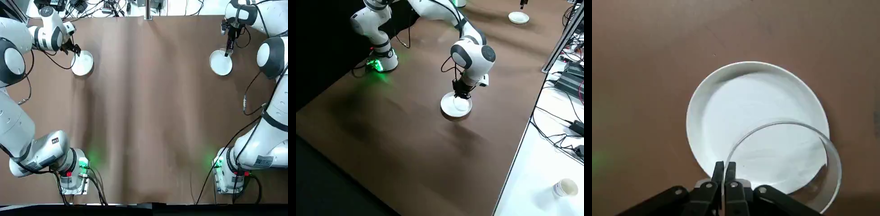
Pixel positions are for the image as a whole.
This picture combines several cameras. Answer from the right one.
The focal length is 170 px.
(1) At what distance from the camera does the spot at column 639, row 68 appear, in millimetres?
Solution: Estimated at 283 mm.
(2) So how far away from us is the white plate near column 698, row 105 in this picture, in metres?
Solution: It's about 0.249 m away.
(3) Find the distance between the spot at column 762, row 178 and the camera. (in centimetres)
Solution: Estimated at 24.8 cm.
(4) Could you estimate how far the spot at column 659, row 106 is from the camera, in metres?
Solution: That's 0.287 m.
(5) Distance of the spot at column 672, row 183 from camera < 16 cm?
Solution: no
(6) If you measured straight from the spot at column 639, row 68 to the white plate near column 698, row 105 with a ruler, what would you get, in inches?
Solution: I'd say 4.9 in.
